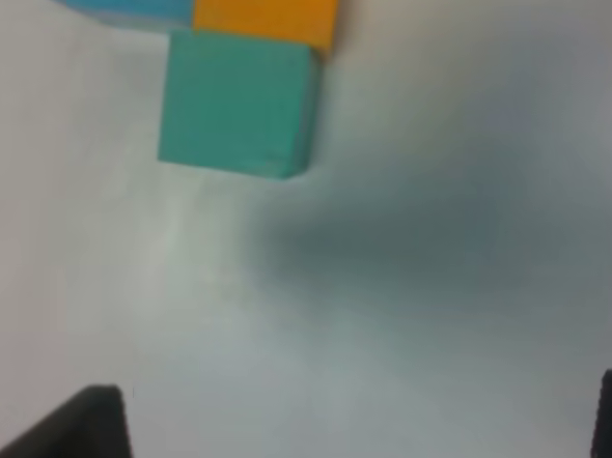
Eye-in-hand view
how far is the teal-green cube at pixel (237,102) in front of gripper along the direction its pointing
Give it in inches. 3.2 inches
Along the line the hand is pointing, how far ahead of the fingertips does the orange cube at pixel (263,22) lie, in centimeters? 8.7 centimeters
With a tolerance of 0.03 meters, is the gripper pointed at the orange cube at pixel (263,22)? no
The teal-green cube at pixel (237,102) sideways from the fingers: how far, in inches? 1.1 inches left
